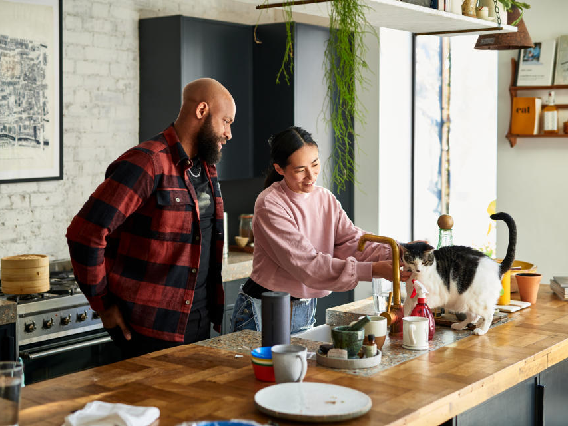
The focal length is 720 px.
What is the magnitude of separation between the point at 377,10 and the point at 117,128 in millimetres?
2390

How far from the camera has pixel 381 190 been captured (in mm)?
5279

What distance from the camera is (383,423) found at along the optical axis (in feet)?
5.38

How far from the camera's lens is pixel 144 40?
4501 millimetres

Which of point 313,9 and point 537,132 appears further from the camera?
point 537,132

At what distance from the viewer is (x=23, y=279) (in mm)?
3483

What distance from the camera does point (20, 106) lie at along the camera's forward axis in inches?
153

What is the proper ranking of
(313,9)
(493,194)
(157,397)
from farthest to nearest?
(493,194) → (313,9) → (157,397)

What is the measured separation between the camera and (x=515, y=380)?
7.16 ft

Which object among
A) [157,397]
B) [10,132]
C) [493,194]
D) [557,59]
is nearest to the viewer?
[157,397]

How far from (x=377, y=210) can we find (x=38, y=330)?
268cm

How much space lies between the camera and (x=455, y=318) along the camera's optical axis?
2719mm

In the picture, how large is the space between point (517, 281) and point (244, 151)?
2.21 m

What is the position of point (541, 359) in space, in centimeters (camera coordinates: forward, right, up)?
(233, 83, -47)

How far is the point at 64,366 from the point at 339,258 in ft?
5.09

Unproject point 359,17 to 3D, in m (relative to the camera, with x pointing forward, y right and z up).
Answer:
(2.29, 0.24, 0.62)

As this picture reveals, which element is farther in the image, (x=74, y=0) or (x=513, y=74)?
(x=513, y=74)

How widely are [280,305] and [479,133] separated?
19.6 ft

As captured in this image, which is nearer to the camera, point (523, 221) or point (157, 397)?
point (157, 397)

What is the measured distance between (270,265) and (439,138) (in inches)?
203

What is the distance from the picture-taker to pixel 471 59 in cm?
755

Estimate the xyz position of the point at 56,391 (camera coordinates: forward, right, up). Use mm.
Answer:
(1878, -595, -465)

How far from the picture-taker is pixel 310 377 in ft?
6.51
